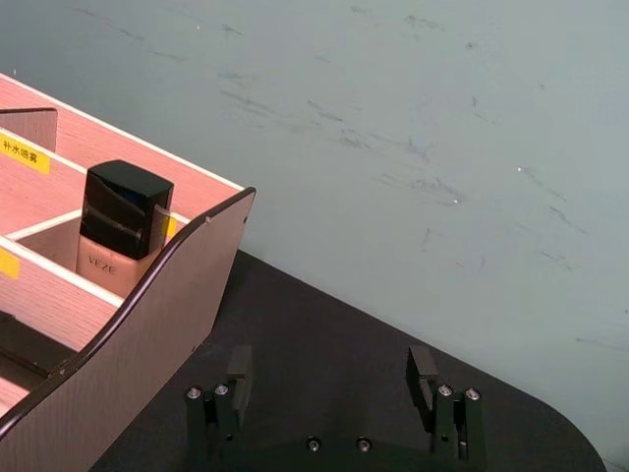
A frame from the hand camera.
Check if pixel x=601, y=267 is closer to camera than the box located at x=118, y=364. No.
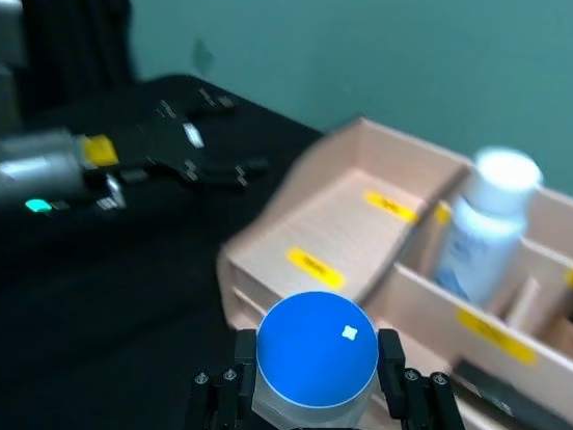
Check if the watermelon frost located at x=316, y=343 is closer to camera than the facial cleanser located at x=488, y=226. Yes.
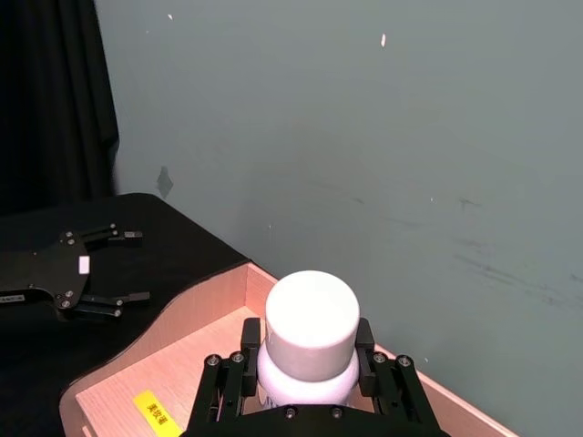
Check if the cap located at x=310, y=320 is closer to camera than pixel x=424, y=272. Yes.
